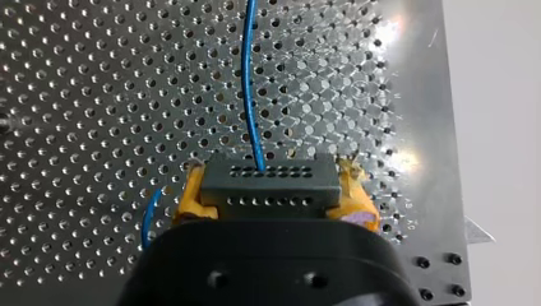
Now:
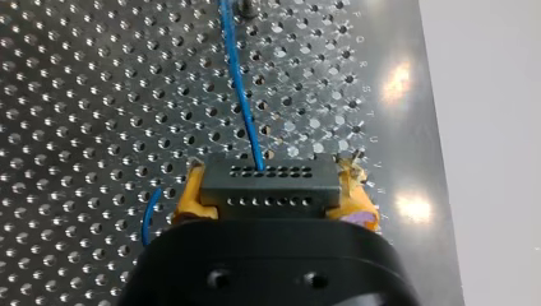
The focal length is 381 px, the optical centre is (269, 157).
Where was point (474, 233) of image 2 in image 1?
[466, 142]
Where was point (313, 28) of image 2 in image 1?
out of view
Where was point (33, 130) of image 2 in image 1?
[89, 51]
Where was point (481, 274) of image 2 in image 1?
[470, 175]
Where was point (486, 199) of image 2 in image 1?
[478, 113]
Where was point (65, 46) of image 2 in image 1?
out of view
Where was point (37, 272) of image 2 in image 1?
[99, 174]
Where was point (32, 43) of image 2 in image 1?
out of view
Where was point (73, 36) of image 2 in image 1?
out of view
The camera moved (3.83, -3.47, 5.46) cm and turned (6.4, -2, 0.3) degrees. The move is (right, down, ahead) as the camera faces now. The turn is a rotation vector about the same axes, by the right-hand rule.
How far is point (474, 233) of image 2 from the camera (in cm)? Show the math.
Same point in image 1: (466, 142)
Lens distortion: small
Without the rotation = (466, 142) rotated by (-6.4, 2, -0.3) degrees = (484, 184)
Shift in y = 184 - 233 = -49 px
Pixels from centre = 184 - 157 = 27 px
Depth = (focal length * move down - pixels from centre * move ahead) / shift = (381 * (-3.47) - 27 * 5.46) / (-49) = (-1322.07 - 147.42) / (-49) = -1469.49 / (-49) = 30.0 cm
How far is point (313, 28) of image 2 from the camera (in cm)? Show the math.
Same point in image 1: out of view, so can't triangulate
Estimated depth: about 30.6 cm
